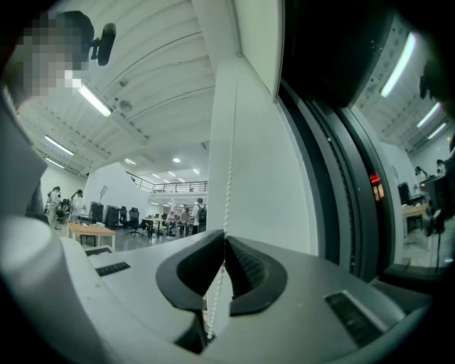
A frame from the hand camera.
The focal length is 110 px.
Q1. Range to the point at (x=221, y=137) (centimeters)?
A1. 30 centimeters

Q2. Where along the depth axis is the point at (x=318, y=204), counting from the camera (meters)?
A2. 0.18 meters

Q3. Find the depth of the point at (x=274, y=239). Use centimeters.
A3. 19 centimeters

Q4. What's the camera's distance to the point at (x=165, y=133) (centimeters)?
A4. 182 centimeters

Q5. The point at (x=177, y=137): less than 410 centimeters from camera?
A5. Yes

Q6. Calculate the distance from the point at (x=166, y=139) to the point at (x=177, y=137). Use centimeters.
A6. 25 centimeters

